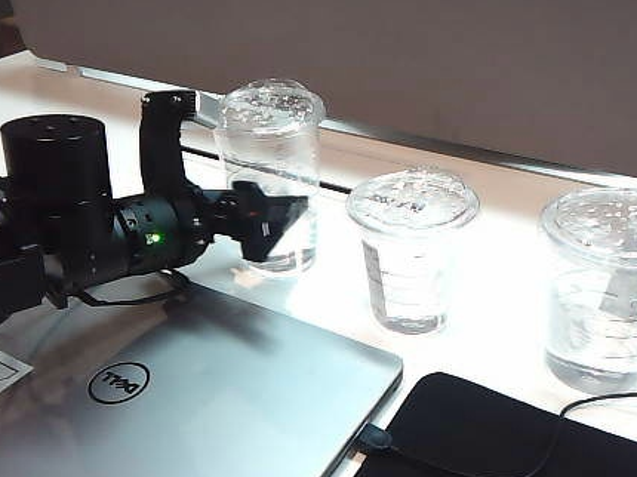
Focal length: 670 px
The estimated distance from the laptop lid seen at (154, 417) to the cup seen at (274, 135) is 21cm.
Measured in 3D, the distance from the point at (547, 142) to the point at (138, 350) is 47cm.
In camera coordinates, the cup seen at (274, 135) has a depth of 49cm.
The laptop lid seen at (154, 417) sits 43cm from the camera.
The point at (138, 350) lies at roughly 49cm from the camera.
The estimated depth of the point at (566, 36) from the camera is 64cm.
